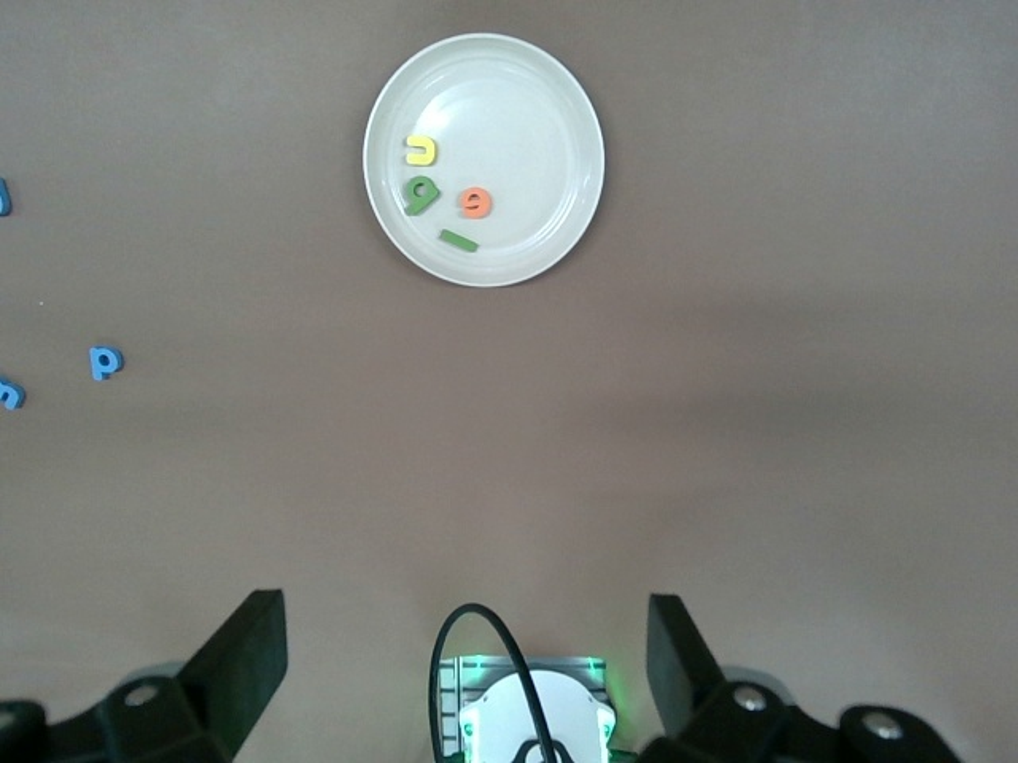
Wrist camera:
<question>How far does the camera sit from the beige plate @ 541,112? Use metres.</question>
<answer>0.510 m</answer>
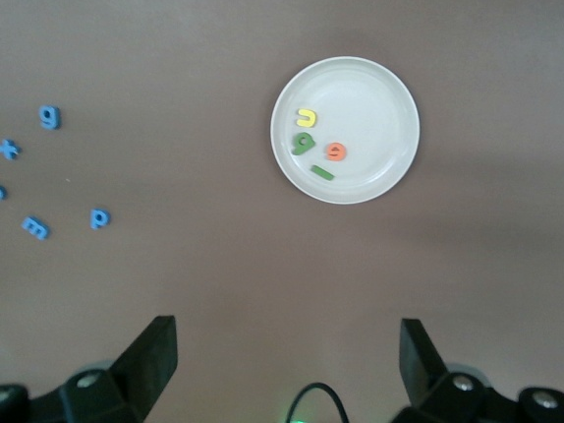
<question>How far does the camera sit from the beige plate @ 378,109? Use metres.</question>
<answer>0.518 m</answer>
